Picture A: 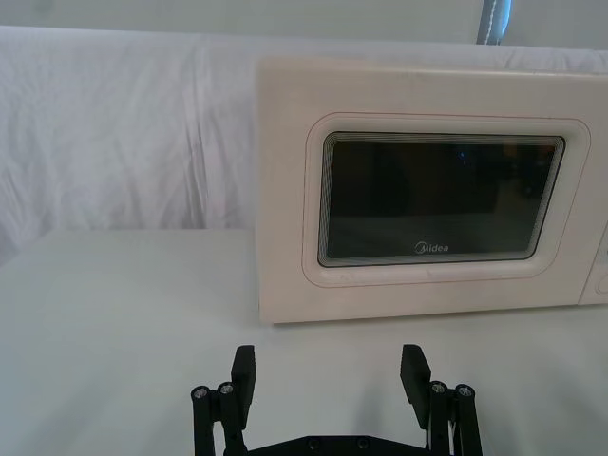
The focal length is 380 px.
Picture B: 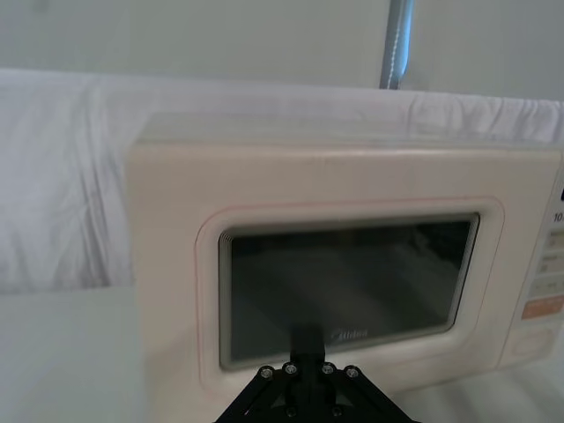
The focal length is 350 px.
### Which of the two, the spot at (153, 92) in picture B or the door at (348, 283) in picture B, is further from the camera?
The spot at (153, 92) in picture B is deeper.

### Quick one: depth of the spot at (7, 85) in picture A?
The camera is 591 mm from the spot at (7, 85) in picture A.

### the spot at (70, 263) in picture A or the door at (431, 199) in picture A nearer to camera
The nearer one is the door at (431, 199) in picture A.

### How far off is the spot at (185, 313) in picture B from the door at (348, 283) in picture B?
approx 131 mm

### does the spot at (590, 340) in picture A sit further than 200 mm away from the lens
yep

